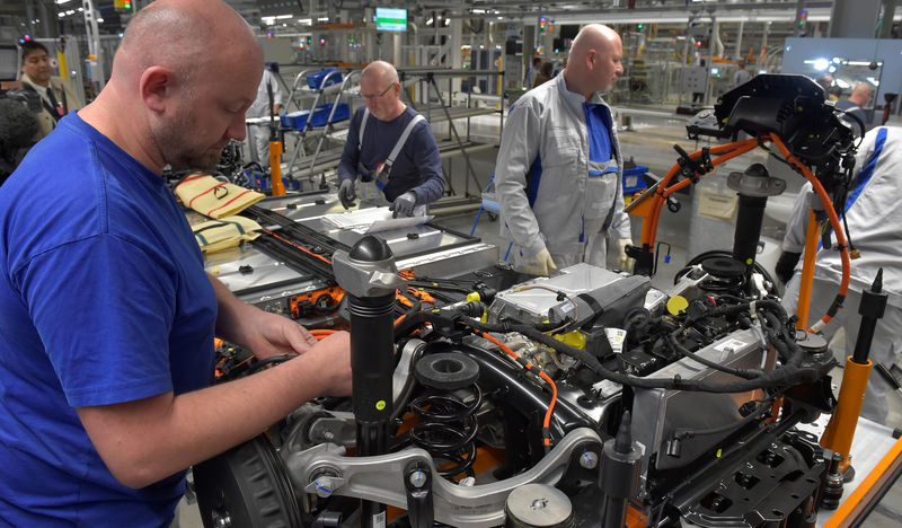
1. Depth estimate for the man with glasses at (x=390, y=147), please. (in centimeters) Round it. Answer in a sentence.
The man with glasses at (x=390, y=147) appears at a camera distance of 404cm.
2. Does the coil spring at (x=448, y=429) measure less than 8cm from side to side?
no
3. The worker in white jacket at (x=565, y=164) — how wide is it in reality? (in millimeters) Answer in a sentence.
The width of the worker in white jacket at (x=565, y=164) is 511mm.
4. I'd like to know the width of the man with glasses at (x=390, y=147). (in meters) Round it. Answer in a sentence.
For the man with glasses at (x=390, y=147), the width is 0.48m.
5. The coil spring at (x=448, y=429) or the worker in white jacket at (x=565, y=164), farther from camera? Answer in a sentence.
Comparing how far the coil spring at (x=448, y=429) and the worker in white jacket at (x=565, y=164) are from the camera, the farther is the worker in white jacket.
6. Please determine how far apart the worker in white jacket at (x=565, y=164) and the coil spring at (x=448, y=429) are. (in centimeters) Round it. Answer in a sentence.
distance from the worker in white jacket at (x=565, y=164) to the coil spring at (x=448, y=429) is roughly 172cm
